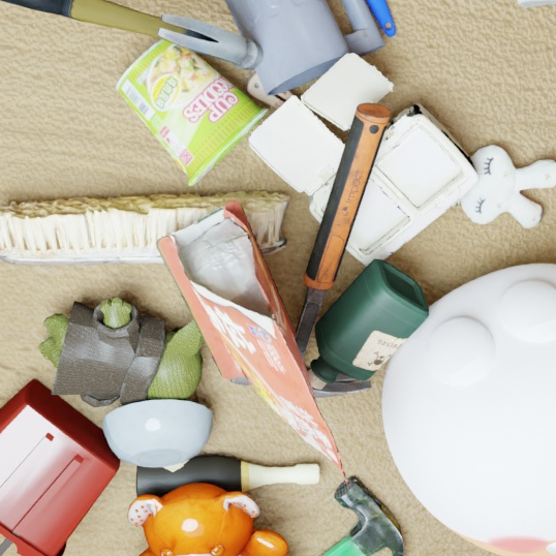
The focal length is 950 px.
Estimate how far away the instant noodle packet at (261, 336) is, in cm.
76.0
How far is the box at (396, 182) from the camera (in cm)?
86.1
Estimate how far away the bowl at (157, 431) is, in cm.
91.6
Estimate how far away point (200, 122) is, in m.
0.793
